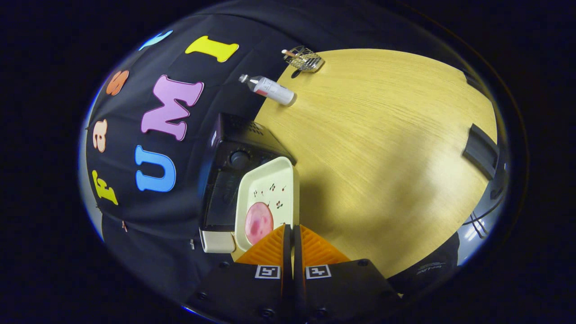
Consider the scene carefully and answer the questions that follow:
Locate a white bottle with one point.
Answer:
[271, 90]

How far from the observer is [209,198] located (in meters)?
0.29

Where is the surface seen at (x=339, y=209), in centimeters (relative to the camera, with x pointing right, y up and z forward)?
(9.0, -9.0, 26.1)

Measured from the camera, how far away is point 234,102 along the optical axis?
26.33 inches

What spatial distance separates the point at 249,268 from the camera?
0.06 metres

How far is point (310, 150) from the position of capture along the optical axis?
1.126ft

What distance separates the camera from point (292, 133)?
0.41 metres

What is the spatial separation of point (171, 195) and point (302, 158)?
95.2cm

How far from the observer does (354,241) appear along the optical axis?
221 mm

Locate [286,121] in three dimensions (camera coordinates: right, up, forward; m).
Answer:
(-0.018, 0.165, 0.437)

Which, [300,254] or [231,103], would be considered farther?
[231,103]

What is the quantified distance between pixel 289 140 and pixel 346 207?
0.849 ft

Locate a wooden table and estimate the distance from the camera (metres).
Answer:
(383, 148), 0.213 metres

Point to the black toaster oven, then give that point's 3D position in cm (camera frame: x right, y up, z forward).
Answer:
[234, 148], at (-10.5, 4.1, 25.2)

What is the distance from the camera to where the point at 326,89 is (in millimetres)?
326

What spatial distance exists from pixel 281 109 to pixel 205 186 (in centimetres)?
37.7

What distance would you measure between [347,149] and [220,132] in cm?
24.9

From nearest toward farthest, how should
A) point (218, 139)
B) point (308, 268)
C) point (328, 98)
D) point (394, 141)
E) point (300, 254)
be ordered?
point (308, 268)
point (300, 254)
point (394, 141)
point (218, 139)
point (328, 98)

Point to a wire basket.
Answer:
[304,58]

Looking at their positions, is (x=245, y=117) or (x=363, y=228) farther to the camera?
(x=245, y=117)

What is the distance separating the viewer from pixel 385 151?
20.9cm

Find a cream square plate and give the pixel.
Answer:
(274, 179)

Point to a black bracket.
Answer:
[482, 150]
